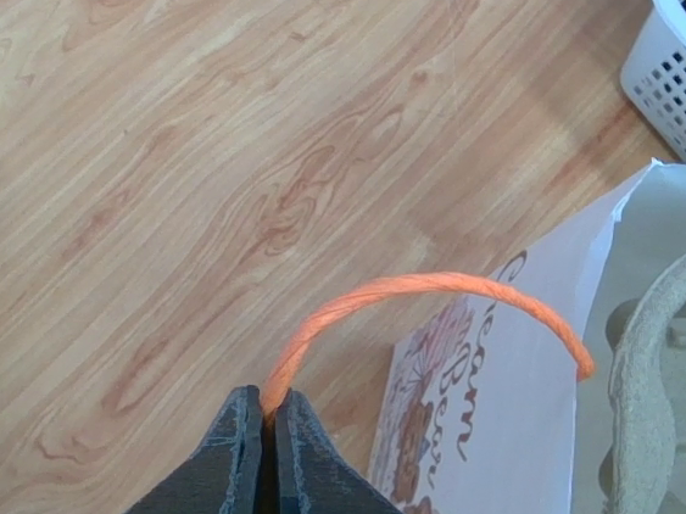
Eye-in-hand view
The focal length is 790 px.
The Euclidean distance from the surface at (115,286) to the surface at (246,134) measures 12.5cm.
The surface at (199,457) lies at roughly 10.2cm from the camera.
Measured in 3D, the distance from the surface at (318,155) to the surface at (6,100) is 18.9cm.
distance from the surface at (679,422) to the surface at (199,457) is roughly 18.8cm
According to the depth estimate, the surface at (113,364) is 42.9cm from the camera.
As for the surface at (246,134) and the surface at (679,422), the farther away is the surface at (246,134).
